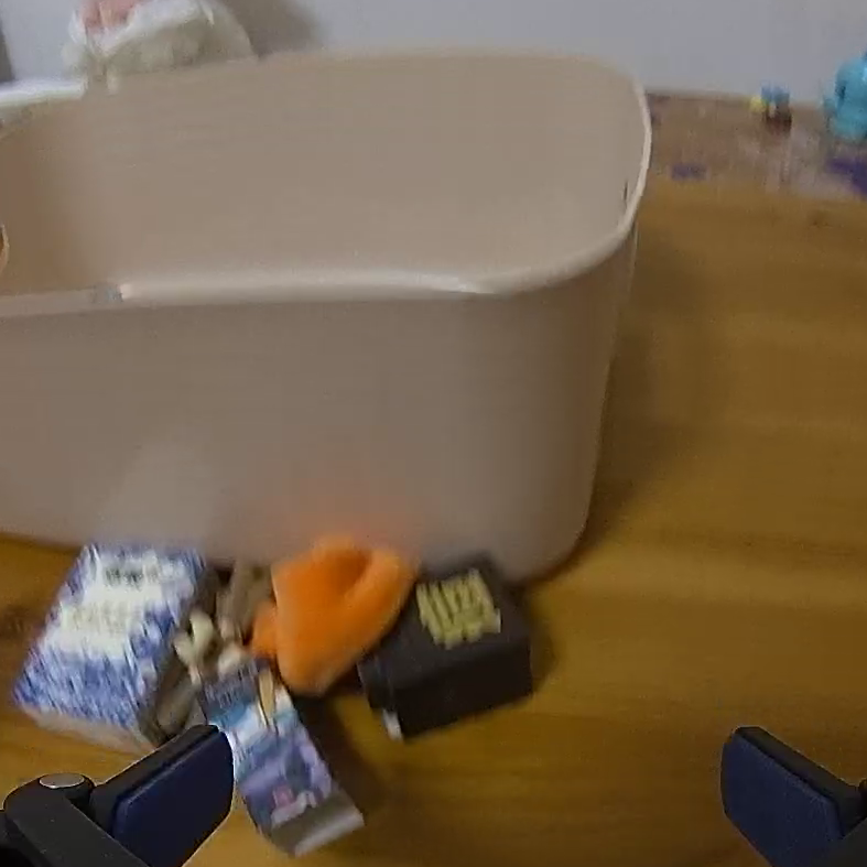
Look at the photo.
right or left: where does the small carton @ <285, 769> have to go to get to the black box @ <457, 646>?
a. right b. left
a. right
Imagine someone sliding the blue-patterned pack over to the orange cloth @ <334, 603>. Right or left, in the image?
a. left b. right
b. right
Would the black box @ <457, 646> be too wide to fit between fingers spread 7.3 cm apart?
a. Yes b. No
b. No
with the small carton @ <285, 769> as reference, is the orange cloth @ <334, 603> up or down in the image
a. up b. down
a. up
